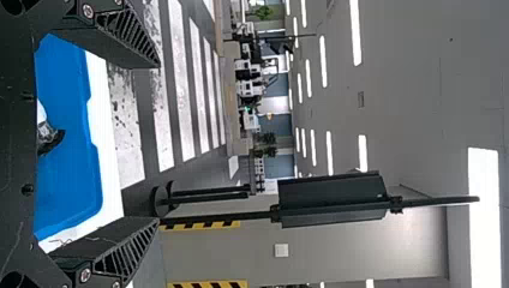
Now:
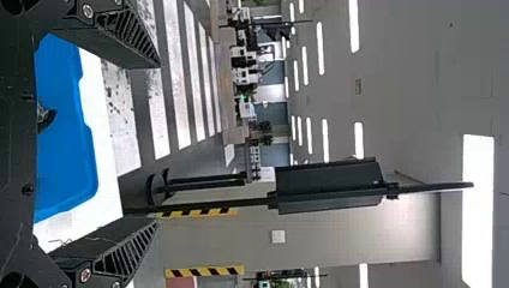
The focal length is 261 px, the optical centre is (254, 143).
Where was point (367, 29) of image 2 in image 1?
[370, 43]
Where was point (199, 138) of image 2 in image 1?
[203, 150]
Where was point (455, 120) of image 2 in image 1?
[459, 133]
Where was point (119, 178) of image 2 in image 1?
[123, 191]
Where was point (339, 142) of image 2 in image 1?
[343, 154]
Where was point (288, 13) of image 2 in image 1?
[292, 28]
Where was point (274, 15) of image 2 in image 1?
[277, 29]
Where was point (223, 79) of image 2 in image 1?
[228, 92]
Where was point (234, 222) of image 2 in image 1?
[237, 235]
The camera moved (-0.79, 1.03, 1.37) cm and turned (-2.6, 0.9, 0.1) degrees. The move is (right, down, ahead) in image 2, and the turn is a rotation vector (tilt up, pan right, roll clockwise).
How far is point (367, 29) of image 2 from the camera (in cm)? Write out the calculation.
In image 1: (370, 43)
Lens distortion: small
With the camera's turn undone = (370, 43) rotated by (2.6, -0.9, -0.1) degrees = (367, 30)
Shift in y = 30 − 29 = 1 px, too small to triangulate
Estimated depth ≈ 374.7 cm
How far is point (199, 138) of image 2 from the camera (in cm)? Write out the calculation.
In image 1: (203, 150)
Lens distortion: small
With the camera's turn undone = (203, 150) rotated by (2.6, -0.9, -0.1) degrees = (199, 138)
Shift in x = 199 − 199 = 0 px, too small to triangulate
Estimated depth ≈ 447.9 cm
